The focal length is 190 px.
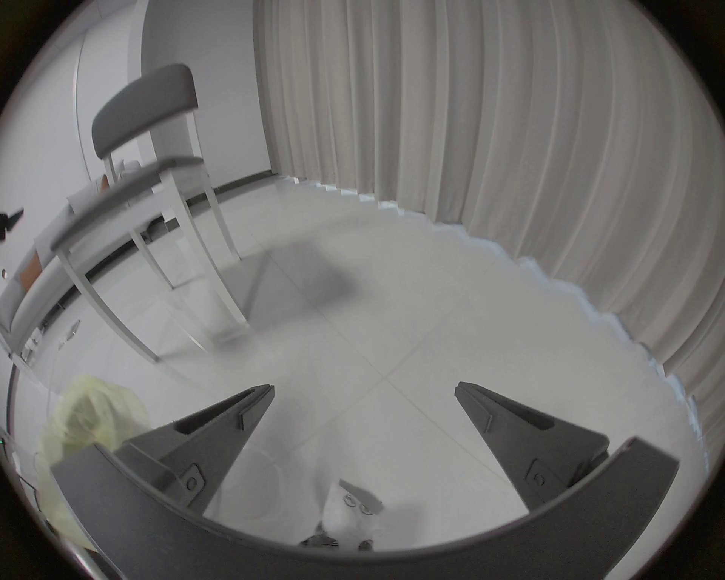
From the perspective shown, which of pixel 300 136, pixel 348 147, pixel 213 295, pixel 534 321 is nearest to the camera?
pixel 534 321

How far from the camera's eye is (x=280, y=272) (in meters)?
0.608

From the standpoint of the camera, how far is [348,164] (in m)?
1.217

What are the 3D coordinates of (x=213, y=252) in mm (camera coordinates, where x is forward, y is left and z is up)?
(740, 669, 169)

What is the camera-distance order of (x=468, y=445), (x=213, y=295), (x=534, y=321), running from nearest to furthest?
(x=468, y=445) < (x=534, y=321) < (x=213, y=295)

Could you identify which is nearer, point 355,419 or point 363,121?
point 355,419

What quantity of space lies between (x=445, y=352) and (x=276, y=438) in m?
0.364

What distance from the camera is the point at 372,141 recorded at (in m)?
0.991

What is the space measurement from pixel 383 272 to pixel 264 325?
1.216 ft

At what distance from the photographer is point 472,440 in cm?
25.1

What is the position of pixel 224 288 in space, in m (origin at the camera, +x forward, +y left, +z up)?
(0.438, 0.352, 0.005)

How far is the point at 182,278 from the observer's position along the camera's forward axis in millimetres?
598

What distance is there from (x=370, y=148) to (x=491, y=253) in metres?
0.906

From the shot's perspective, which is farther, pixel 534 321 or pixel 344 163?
pixel 344 163

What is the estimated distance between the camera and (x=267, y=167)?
2.057 metres

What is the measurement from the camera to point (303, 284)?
559mm

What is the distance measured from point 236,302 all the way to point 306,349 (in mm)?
272

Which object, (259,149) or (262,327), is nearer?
(262,327)

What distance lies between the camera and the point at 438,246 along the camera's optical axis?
732mm

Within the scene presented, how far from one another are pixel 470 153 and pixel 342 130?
2.835 ft

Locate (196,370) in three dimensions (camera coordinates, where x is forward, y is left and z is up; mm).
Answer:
(339, 375, -181)

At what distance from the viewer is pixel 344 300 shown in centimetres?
50.9

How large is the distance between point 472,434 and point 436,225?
85.9cm
